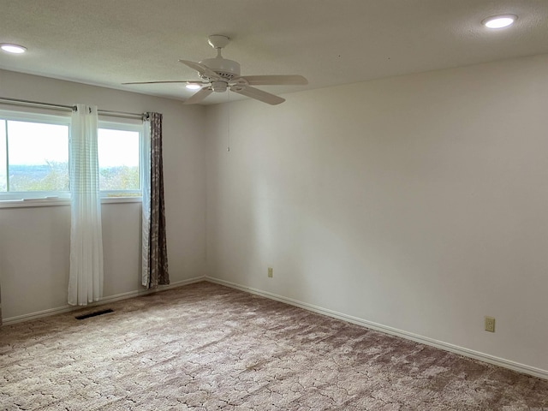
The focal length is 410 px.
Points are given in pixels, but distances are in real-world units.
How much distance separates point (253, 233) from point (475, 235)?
8.52 feet

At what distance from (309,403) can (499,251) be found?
1.87 metres

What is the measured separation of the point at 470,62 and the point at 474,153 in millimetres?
712

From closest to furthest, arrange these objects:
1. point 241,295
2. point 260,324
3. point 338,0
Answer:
point 338,0
point 260,324
point 241,295

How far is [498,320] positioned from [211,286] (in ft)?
11.1

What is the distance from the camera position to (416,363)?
3172 mm

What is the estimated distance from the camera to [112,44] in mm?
2932

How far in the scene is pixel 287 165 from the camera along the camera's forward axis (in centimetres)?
462

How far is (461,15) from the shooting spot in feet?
7.53

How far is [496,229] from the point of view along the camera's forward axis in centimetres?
317

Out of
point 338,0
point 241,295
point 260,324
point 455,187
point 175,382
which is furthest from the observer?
point 241,295

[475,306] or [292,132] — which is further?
[292,132]

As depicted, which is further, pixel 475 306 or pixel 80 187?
pixel 80 187

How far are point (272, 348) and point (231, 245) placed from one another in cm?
211

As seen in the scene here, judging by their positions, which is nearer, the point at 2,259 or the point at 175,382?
the point at 175,382

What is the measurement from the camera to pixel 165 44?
287 centimetres

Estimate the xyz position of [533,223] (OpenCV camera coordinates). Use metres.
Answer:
(1.93, 0.13, 3.01)

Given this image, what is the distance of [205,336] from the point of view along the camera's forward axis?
3686mm

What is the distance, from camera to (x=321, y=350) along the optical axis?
338cm

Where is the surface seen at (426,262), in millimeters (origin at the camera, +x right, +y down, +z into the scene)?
(1337, 498, 3551)

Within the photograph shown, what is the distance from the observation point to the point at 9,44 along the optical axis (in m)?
2.96

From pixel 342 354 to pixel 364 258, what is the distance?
103 cm

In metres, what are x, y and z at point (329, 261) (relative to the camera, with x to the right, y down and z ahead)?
(0.58, 0.59, 4.27)
